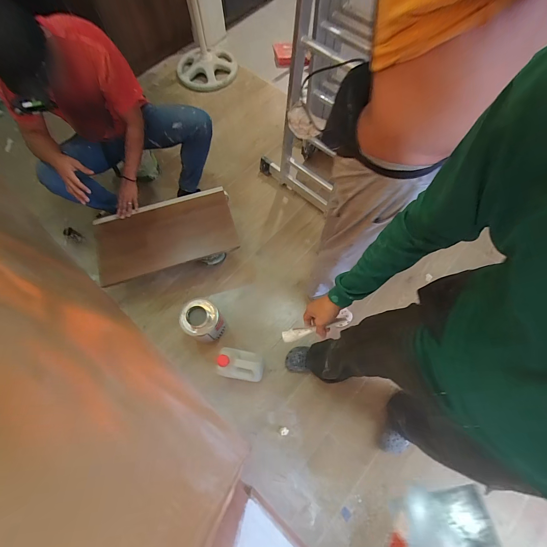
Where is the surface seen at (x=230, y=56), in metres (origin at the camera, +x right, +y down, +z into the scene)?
(-0.274, -1.379, 1.832)

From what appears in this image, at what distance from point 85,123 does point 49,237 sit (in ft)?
2.286

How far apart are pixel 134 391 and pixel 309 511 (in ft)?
2.696

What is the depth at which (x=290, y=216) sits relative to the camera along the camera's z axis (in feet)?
5.146

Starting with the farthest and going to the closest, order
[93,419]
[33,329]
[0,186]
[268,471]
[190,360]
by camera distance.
[0,186] > [190,360] > [268,471] > [33,329] > [93,419]

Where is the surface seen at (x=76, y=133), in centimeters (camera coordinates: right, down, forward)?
(-79.8, -56.7, 116.4)

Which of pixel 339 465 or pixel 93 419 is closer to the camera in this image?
pixel 93 419

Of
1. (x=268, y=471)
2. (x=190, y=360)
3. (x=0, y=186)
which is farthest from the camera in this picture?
(x=0, y=186)

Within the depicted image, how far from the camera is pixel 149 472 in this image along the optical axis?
55.8 cm

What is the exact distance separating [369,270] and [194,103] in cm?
200.6

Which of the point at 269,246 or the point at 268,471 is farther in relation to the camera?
the point at 269,246

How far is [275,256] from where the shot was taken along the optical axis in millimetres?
1506

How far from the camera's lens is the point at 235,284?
143.6 cm

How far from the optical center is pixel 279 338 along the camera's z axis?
133.2 centimetres

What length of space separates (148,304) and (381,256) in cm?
123.1

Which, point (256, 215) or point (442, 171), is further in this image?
point (256, 215)

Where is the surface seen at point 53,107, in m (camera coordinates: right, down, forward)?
(-0.785, -0.592, 1.029)

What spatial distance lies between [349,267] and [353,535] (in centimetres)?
100.3

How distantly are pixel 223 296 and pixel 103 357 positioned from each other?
62.2cm

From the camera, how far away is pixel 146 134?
1.259 metres

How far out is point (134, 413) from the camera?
71.5 cm

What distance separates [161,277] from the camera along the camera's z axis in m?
1.438

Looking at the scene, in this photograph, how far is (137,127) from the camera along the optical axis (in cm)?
118.4
